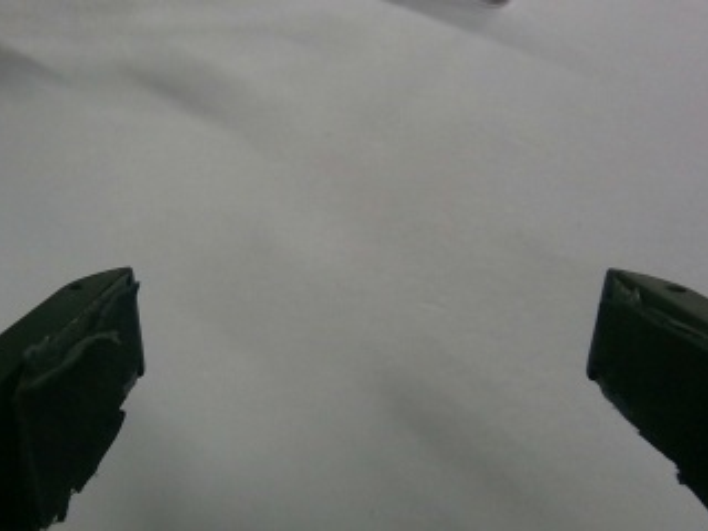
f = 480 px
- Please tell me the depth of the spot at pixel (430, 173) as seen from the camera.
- Close to 19.4 centimetres.
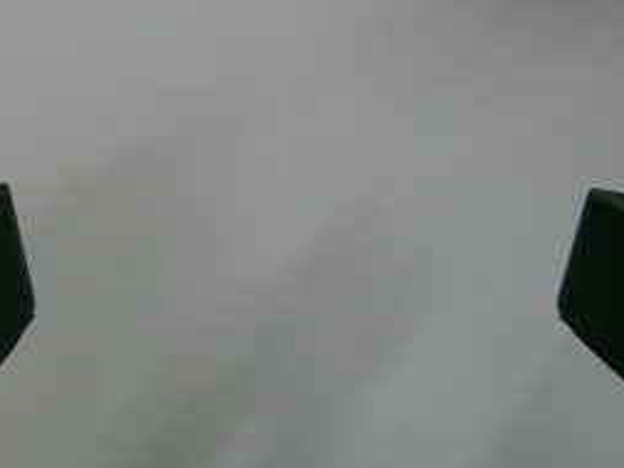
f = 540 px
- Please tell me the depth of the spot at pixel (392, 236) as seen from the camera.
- Close to 19.0 centimetres.
